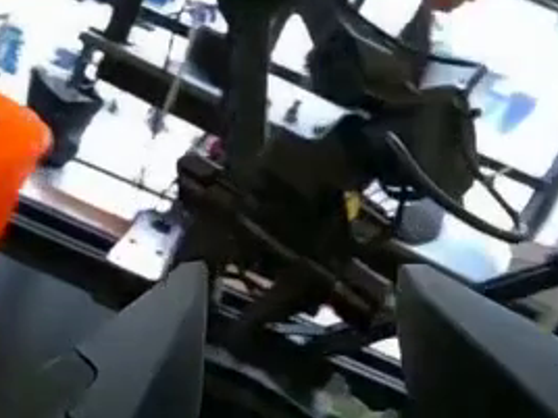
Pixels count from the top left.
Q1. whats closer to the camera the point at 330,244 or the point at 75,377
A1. The point at 75,377, it seems.

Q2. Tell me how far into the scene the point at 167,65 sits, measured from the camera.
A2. 1060 millimeters, roughly.

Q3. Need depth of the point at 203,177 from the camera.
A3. 484 millimeters.

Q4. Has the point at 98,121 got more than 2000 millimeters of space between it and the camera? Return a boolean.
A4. true

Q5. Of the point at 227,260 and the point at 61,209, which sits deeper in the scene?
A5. The point at 61,209 sits farther back.

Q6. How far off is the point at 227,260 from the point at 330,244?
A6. Around 76 millimeters, point to point.

